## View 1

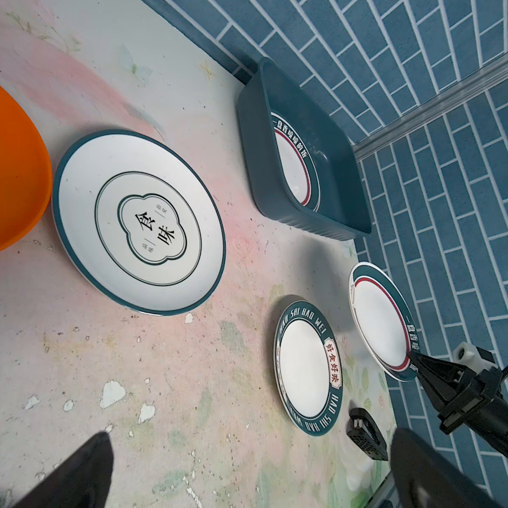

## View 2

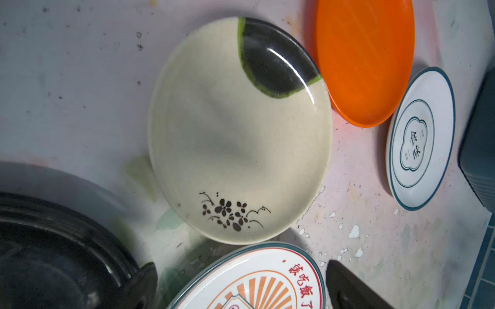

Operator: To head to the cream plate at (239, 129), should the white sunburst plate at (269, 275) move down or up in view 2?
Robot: up
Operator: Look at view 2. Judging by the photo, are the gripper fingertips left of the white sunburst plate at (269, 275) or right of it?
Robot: left
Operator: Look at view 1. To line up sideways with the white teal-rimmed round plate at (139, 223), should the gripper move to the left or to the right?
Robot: left
